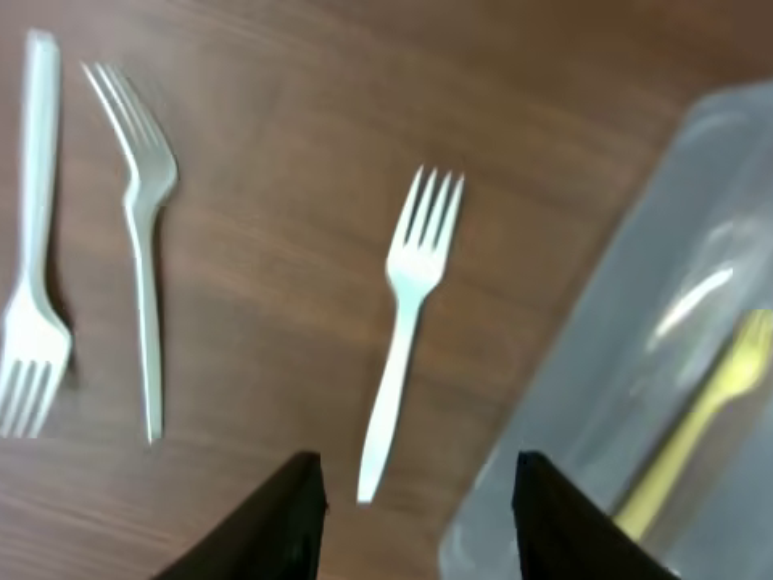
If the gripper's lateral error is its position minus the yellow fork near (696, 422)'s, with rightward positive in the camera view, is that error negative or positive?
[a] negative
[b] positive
[a] negative
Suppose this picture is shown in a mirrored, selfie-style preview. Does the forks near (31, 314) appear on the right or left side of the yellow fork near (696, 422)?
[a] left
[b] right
[b] right
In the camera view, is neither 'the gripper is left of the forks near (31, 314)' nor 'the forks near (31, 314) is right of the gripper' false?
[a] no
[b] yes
[a] no
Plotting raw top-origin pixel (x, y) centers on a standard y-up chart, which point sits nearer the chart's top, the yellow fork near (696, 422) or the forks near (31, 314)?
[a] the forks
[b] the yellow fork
[b] the yellow fork
